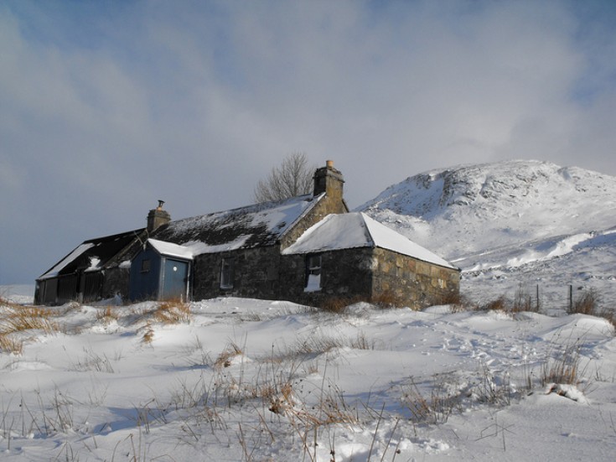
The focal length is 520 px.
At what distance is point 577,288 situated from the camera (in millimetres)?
23516

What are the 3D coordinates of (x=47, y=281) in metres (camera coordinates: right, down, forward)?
(-14.38, 2.77, 28.64)

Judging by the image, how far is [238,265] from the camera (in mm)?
20906

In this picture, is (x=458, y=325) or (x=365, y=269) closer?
(x=458, y=325)

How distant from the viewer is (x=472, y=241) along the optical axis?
171ft

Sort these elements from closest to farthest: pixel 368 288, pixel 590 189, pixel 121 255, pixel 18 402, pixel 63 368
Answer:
pixel 18 402 < pixel 63 368 < pixel 368 288 < pixel 121 255 < pixel 590 189

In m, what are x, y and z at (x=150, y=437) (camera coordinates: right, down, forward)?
(-1.11, 1.45, 3.66)

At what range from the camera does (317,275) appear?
19.1m

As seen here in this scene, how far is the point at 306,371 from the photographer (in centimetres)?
608

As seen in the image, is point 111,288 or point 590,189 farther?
point 590,189

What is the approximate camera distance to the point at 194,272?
22.4 meters

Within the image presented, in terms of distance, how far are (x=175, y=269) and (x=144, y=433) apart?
61.3ft

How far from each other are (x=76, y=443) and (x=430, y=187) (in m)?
78.9

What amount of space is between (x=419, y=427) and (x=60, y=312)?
38.6 ft

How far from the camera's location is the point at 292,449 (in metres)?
3.31

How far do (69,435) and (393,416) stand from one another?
247 cm

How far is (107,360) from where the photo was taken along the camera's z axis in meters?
7.31

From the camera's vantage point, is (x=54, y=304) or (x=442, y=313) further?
(x=54, y=304)

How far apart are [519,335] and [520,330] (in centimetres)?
56

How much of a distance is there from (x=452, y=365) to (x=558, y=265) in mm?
27693

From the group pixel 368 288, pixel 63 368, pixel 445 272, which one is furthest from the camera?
pixel 445 272

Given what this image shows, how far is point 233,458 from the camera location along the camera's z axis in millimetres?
3234

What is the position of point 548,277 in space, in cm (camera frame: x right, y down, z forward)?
(1255, 245, 2709)
